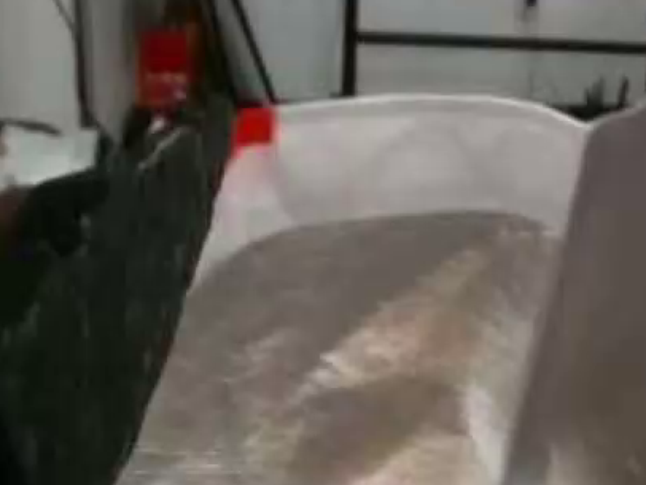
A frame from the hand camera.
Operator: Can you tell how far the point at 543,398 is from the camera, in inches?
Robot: 11.1 inches
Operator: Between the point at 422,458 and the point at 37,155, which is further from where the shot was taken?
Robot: The point at 37,155
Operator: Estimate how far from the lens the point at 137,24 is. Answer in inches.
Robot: 102.1 inches
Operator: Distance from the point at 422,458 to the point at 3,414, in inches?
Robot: 8.8 inches
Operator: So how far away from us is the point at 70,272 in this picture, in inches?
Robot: 3.6 inches
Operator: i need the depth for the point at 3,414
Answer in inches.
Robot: 3.2 inches
